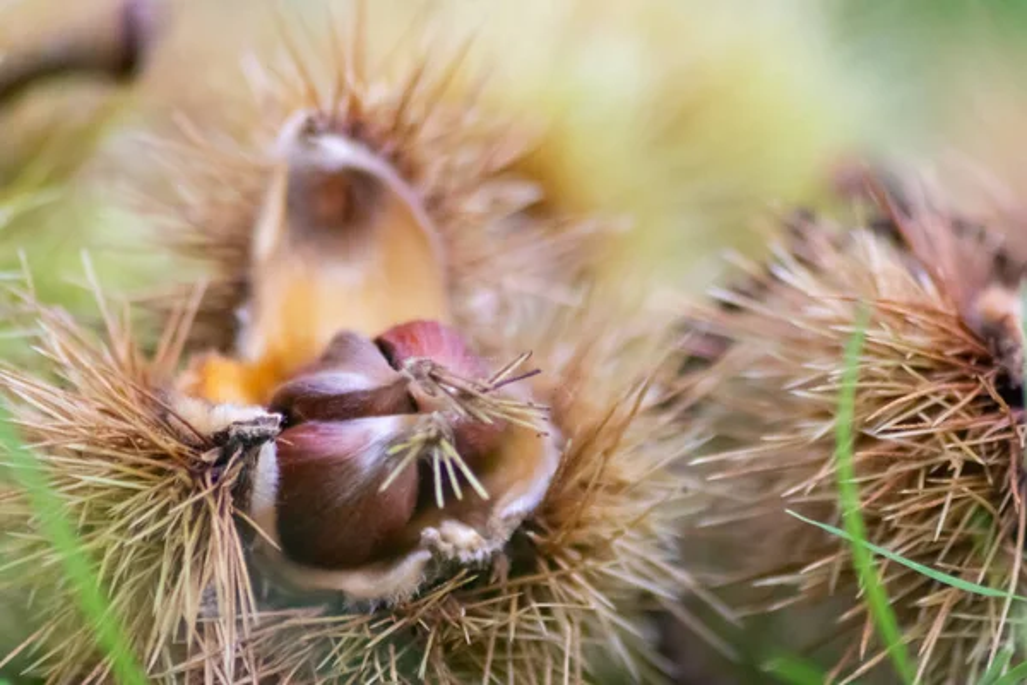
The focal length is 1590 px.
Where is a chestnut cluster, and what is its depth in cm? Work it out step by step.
Position in the image: (377, 442)
Edge pixels: (291, 559), (457, 333)
Span in pixels = √((457 - 291)² + (559 - 333)²) = 280 px
Real span ≈ 3.6 cm
Depth = focal length · real span / span in pixels = 1590 · 3.6 / 280 = 20.4 cm
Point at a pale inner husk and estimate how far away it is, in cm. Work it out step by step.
Position in the image: (360, 305)
Edge pixels: (284, 127), (435, 576)
Span in pixels = √((435 - 284)² + (576 - 127)²) = 474 px
Real span ≈ 7.1 cm
Depth = focal length · real span / span in pixels = 1590 · 7.1 / 474 = 23.8 cm
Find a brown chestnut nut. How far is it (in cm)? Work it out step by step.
Position in the image: (343, 492)
Edge pixels: (315, 567), (368, 418)
Span in pixels = √((368 - 315)² + (567 - 418)²) = 158 px
Real span ≈ 2.0 cm
Depth = focal length · real span / span in pixels = 1590 · 2.0 / 158 = 20.1 cm
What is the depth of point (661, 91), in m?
0.314
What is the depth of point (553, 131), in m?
0.304
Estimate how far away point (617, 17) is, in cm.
31.8
